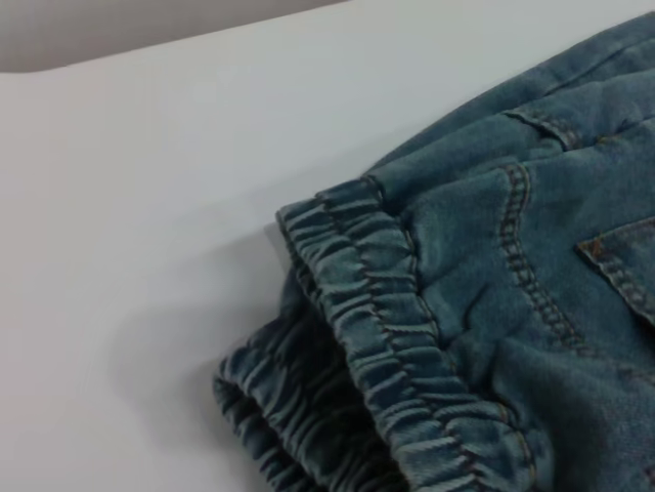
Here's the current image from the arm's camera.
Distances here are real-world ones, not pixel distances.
Operator: What's the length of the vector from the spot at 112,42 to the spot at 273,58?
Robot: around 9.3 cm
Operator: For this photo, is the spot at 302,110 or the spot at 43,299 closer to the camera?
Robot: the spot at 43,299
Operator: Tell me whether the spot at 19,252 is closer to the camera than the spot at 503,36. Return a boolean.
Robot: true
Operator: Of the two, the spot at 185,202 and the spot at 112,42, which one is farther back?
Robot: the spot at 112,42
Operator: Let me know the depth of the spot at 273,58.
Robot: around 30.5 cm
Operator: what's the real distance the spot at 19,252 to the spot at 503,36
Robot: around 25.4 cm
